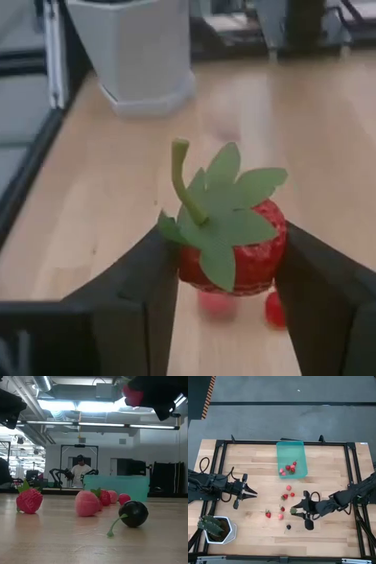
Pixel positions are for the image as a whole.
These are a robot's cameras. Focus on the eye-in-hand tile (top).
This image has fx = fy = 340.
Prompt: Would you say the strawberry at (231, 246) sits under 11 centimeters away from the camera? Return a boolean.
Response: True

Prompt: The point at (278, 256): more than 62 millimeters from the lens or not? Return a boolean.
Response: True

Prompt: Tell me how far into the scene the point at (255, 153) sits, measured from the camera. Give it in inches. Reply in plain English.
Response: In this image, the depth of the point at (255, 153) is roughly 14.9 inches.

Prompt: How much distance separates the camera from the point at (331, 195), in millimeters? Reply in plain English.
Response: The point at (331, 195) has a depth from the camera of 325 millimeters.

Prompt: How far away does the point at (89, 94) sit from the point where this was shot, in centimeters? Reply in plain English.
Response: From the lens, the point at (89, 94) is about 51.4 centimeters away.

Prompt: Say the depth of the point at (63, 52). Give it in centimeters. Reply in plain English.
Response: From the lens, the point at (63, 52) is about 50.1 centimeters away.

